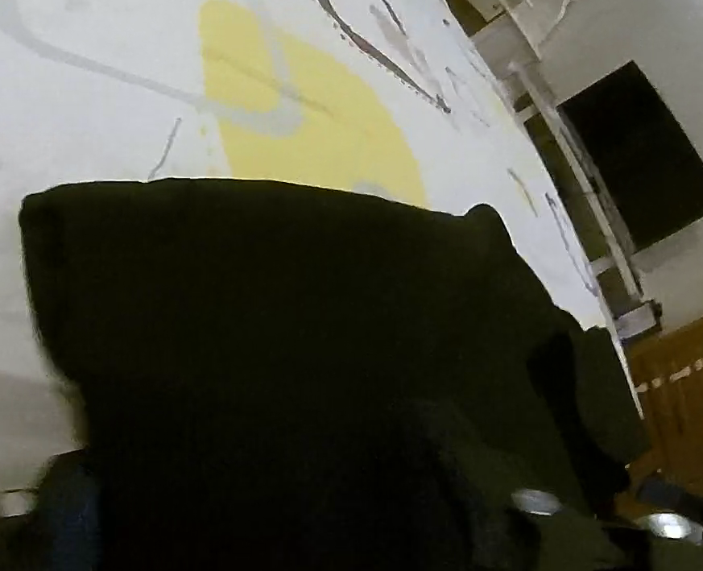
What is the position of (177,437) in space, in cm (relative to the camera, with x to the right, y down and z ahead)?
(-3.8, 3.5, 10.2)

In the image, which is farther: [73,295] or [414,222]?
[414,222]

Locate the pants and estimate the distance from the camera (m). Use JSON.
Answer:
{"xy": [270, 304], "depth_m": 0.141}

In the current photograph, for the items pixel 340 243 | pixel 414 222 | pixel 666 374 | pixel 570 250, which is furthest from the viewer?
pixel 666 374

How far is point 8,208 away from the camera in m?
0.100

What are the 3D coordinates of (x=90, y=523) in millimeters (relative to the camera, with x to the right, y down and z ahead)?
(-46, 45, 74)

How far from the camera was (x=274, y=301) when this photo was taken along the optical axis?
0.466ft

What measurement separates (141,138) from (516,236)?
18.80 inches

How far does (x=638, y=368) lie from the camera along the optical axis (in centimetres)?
171.0

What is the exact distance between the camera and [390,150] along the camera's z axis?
33.0cm

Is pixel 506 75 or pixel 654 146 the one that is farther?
pixel 506 75

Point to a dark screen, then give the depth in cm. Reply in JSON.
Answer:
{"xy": [642, 159], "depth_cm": 197.7}

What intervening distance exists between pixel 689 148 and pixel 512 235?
78.26 inches

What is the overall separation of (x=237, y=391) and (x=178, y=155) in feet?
0.293

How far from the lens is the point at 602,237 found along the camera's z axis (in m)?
2.001

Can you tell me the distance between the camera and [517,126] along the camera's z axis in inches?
46.67

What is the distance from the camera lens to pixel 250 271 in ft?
0.455

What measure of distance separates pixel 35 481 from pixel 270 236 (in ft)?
0.316

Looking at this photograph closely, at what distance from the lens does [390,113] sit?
374 mm
